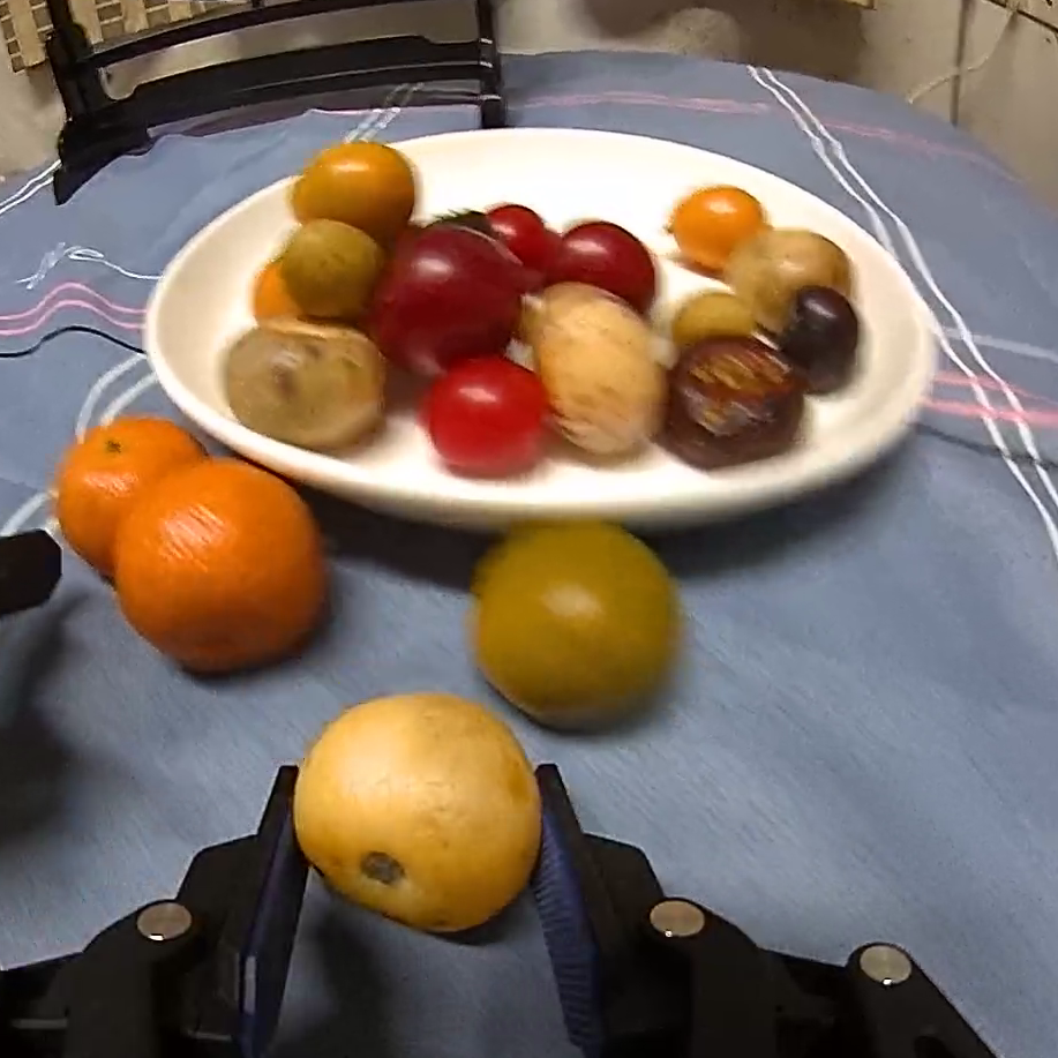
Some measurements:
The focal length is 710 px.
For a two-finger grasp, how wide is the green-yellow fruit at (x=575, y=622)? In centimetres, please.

I'd put it at 3.9 cm.

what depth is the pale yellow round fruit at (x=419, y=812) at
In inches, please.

I'd estimate 3.8 in.

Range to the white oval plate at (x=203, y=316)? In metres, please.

Maybe 0.216 m.

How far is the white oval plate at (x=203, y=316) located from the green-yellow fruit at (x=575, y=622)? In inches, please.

roughly 6.7 in

